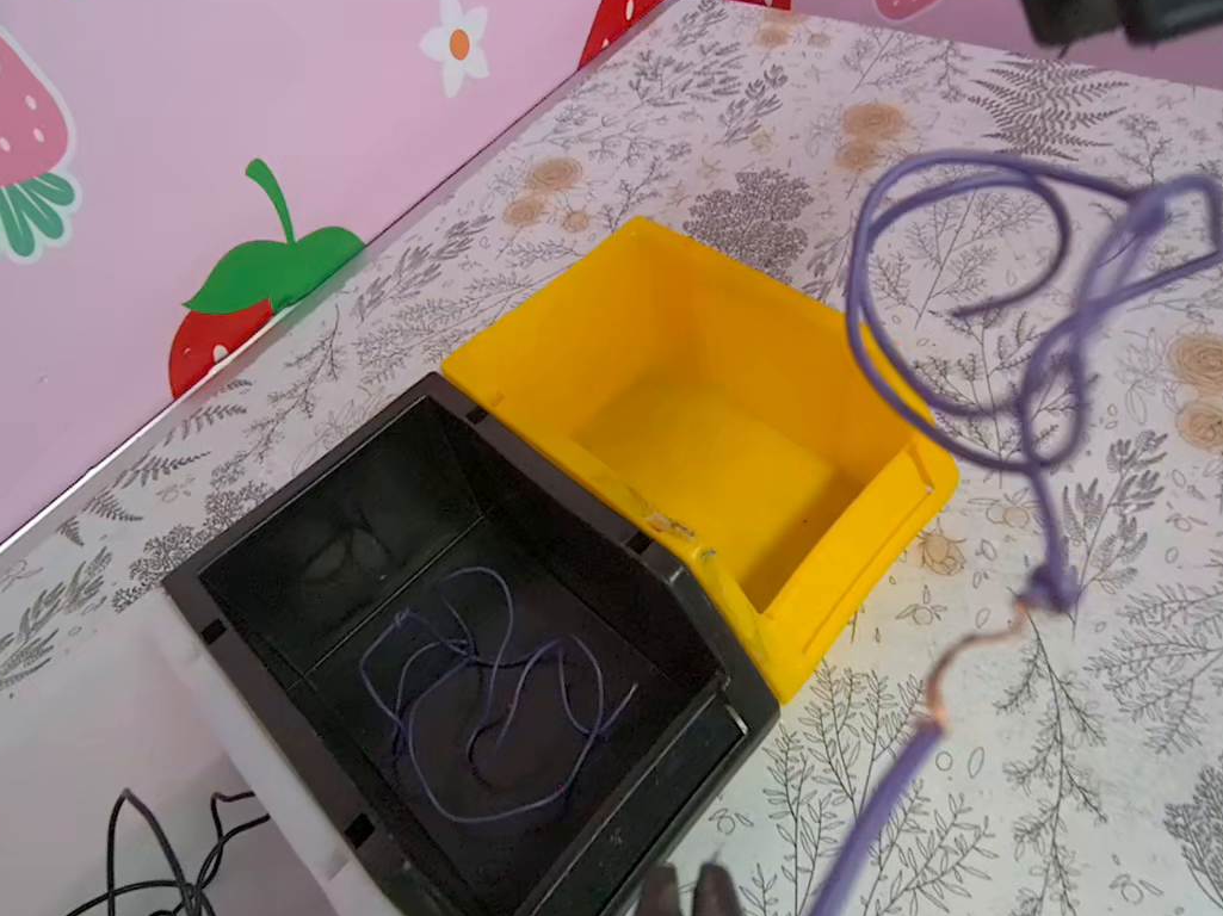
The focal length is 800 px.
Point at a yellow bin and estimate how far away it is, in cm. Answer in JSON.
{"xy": [673, 375], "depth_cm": 40.7}
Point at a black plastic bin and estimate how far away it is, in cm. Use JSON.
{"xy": [434, 494], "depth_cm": 33.9}
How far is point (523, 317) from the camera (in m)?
0.338
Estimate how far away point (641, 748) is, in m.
0.298
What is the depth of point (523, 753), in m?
0.302
